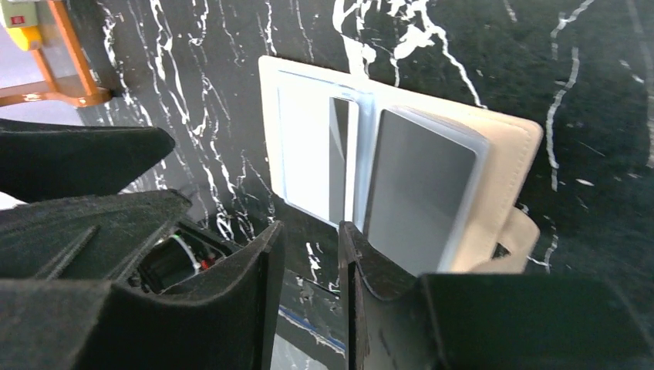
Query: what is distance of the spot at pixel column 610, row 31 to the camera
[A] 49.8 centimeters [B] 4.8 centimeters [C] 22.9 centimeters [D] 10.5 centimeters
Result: [D]
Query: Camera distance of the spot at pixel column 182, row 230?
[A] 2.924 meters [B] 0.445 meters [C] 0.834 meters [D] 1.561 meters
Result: [B]
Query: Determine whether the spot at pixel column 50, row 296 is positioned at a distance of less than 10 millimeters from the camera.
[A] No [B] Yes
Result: [A]
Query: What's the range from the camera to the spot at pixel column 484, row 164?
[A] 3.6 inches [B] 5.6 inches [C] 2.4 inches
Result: [B]
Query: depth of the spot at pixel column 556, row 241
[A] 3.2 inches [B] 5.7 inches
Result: [B]
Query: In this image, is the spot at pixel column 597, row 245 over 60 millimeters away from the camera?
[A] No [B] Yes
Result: [B]
